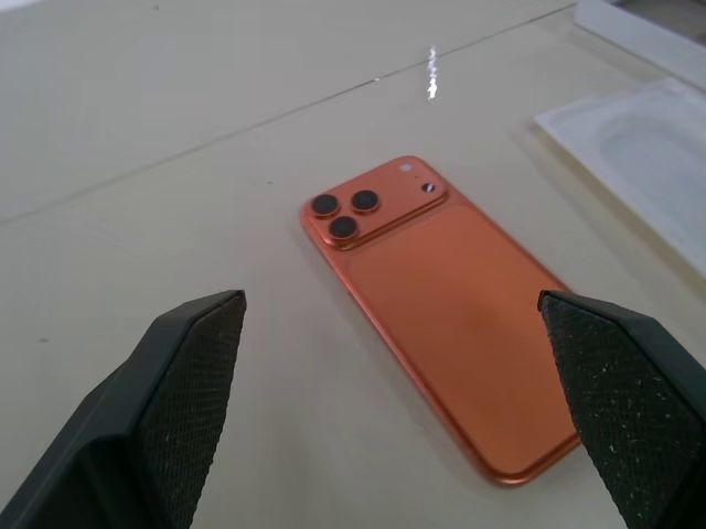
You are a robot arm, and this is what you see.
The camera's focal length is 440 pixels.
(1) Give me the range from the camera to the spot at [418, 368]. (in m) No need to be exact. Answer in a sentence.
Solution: The scene depth at the spot at [418, 368] is 0.17 m.
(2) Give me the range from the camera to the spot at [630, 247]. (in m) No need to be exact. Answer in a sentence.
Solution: The scene depth at the spot at [630, 247] is 0.20 m.
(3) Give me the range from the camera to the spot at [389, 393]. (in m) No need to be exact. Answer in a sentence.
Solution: The scene depth at the spot at [389, 393] is 0.17 m.
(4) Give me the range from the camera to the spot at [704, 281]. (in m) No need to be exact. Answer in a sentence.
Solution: The scene depth at the spot at [704, 281] is 0.18 m.
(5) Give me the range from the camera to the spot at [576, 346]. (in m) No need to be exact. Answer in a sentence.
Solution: The scene depth at the spot at [576, 346] is 0.09 m.
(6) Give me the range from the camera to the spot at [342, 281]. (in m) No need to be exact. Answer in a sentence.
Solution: The scene depth at the spot at [342, 281] is 0.20 m.
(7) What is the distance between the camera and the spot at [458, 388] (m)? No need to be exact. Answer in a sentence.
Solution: In this image, the depth of the spot at [458, 388] is roughly 0.16 m.
